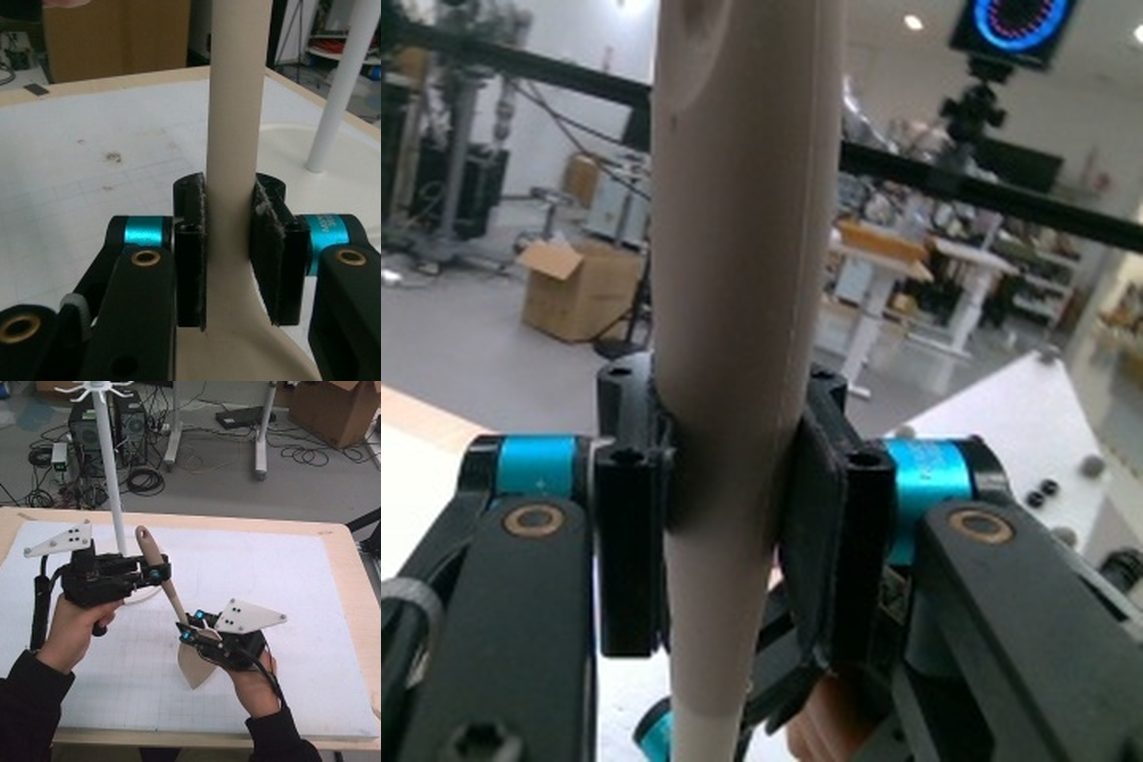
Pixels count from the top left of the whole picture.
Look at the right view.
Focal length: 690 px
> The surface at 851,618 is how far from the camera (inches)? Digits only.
3.3
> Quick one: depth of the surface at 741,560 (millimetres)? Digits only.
100
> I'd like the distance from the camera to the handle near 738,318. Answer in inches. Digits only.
3.3
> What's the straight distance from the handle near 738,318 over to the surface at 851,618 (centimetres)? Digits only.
3.7
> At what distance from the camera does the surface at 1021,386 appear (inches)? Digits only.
9.2
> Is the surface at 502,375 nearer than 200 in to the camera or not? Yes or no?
yes
